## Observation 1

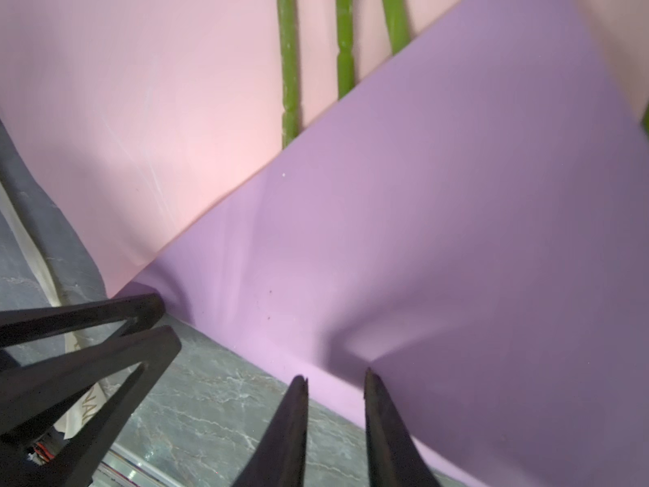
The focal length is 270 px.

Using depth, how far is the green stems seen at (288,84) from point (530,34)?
~0.065 m

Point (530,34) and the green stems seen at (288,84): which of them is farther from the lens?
the green stems seen at (288,84)

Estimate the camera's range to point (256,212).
~0.102 m

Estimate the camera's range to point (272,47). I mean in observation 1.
~0.086 m

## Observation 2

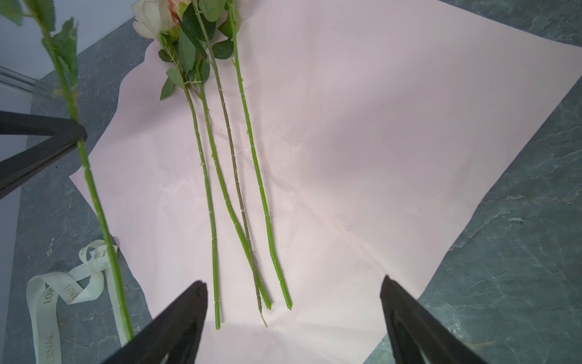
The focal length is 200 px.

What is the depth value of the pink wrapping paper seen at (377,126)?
~0.230 m

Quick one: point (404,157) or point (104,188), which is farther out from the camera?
point (104,188)

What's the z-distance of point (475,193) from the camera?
~0.193 m

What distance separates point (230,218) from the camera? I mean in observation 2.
~0.280 m

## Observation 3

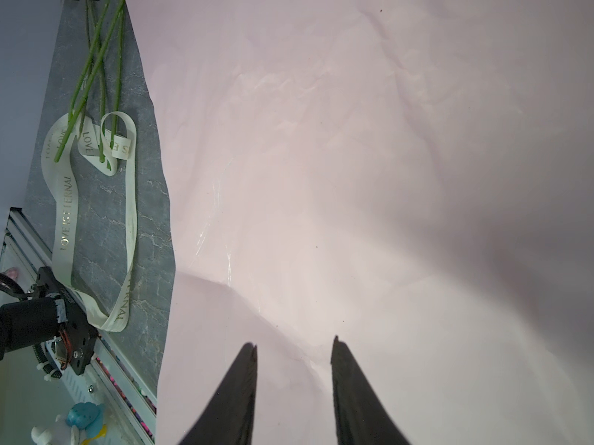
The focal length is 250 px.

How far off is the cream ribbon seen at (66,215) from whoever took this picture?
~0.387 m

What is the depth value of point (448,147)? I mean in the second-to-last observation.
~0.205 m

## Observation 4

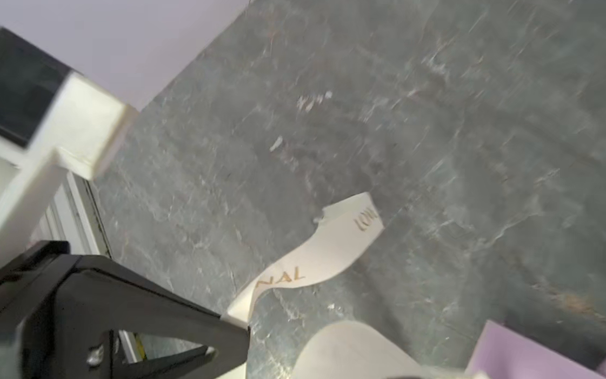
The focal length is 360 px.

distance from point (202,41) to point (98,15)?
~0.118 m

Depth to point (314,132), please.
~0.363 m

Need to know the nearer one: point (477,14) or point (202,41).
point (477,14)

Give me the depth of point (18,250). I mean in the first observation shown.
~0.210 m

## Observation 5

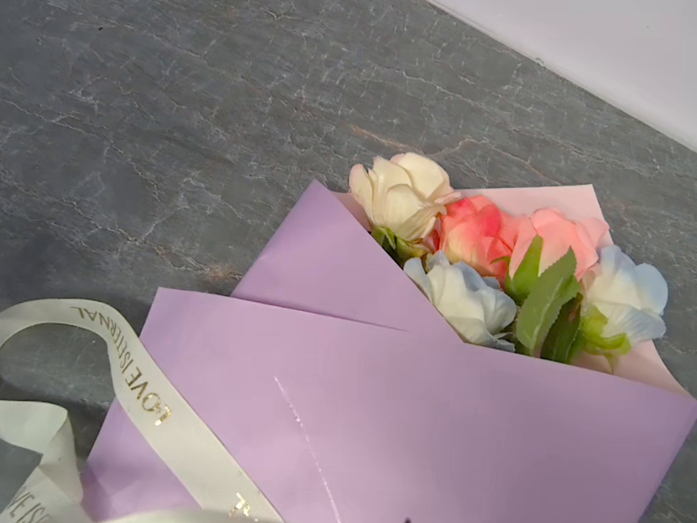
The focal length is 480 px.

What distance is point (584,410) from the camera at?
~0.236 m

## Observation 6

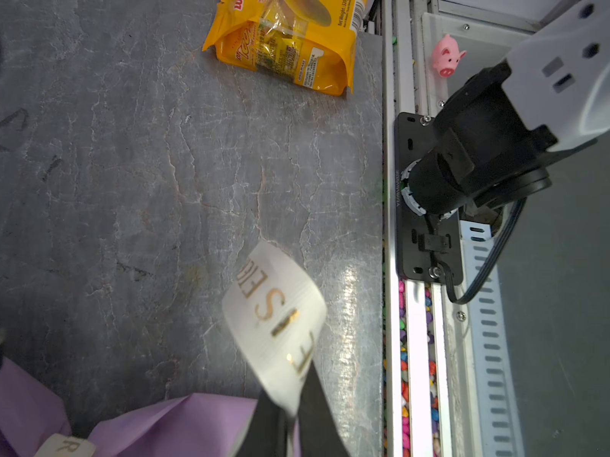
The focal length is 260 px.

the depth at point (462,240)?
~0.309 m

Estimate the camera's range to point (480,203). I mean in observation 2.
~0.191 m

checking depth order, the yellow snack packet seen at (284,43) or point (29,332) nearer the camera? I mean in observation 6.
point (29,332)

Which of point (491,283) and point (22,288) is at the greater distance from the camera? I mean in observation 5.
point (22,288)

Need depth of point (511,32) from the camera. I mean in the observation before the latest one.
~0.495 m

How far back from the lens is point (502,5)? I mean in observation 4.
~0.333 m

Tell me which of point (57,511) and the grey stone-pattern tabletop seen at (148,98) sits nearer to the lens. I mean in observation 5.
point (57,511)

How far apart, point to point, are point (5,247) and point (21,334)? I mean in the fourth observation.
~0.044 m

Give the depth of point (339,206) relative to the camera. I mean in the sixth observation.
~0.293 m

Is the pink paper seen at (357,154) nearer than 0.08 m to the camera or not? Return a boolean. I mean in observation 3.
false

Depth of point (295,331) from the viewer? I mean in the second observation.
~0.231 m

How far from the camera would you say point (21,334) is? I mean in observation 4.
~0.105 m

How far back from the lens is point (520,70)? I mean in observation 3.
~0.146 m

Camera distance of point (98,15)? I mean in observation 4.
~0.389 m

